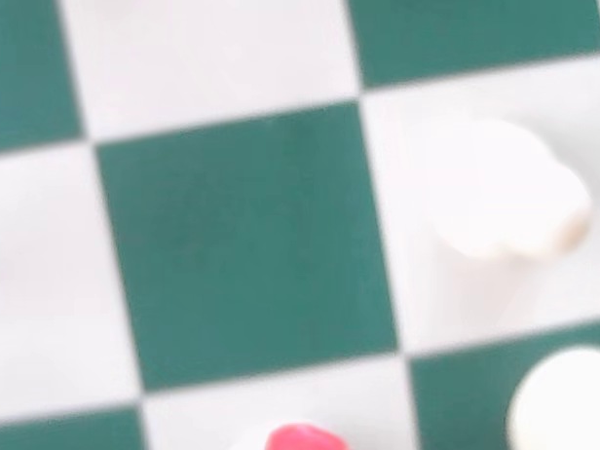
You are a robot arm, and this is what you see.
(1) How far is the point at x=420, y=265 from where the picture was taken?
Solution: 16.4 centimetres
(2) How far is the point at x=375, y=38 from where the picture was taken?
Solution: 16.0 centimetres
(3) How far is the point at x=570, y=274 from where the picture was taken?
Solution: 16.6 centimetres
